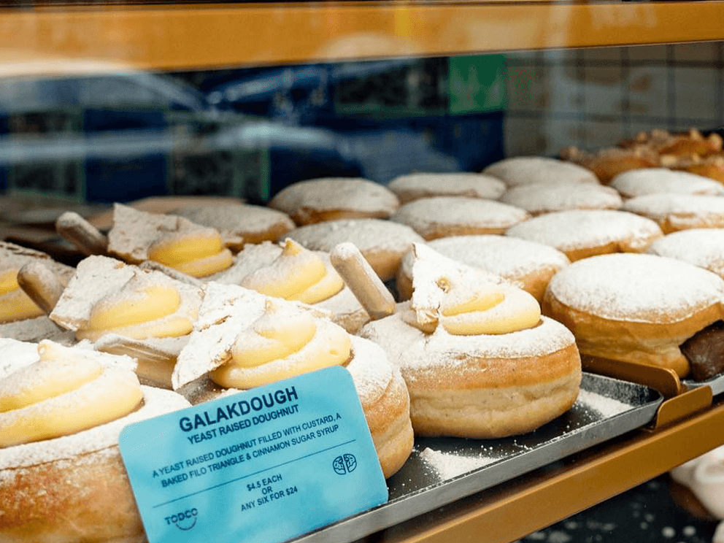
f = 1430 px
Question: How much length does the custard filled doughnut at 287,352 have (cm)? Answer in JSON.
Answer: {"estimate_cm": 8.2}

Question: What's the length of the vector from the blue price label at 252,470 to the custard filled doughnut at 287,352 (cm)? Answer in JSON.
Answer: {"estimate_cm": 5.1}

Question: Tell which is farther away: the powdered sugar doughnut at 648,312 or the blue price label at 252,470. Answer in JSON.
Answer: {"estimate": "powdered sugar doughnut"}

